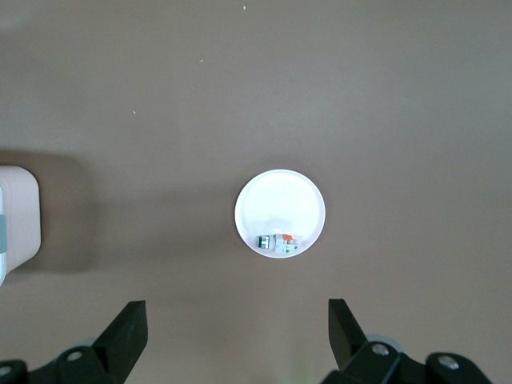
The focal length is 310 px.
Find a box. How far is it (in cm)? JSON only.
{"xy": [15, 216], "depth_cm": 53.7}
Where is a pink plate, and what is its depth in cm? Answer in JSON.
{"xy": [281, 201], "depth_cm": 64.5}
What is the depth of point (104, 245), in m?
0.652
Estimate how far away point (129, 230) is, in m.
0.649
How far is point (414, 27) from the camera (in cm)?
59.9
